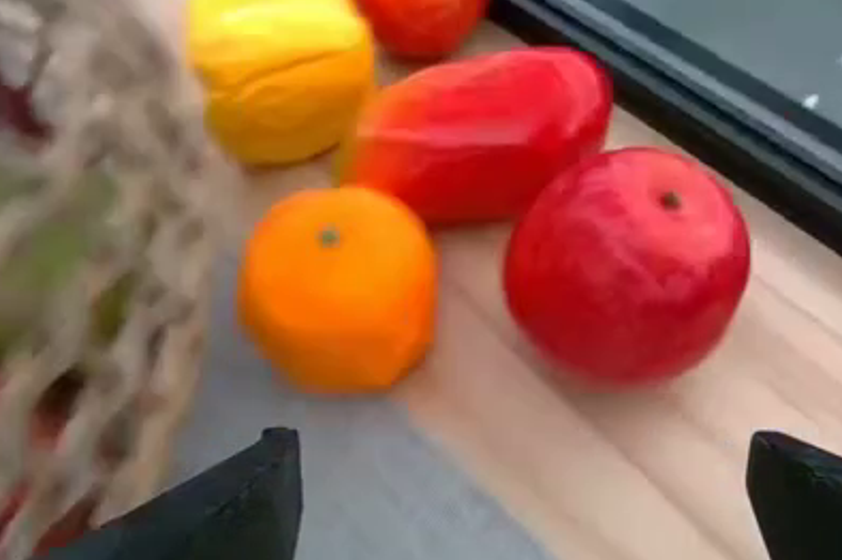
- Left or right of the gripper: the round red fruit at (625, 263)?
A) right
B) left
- A
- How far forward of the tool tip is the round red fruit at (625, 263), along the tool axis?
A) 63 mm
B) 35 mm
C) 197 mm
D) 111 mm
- D
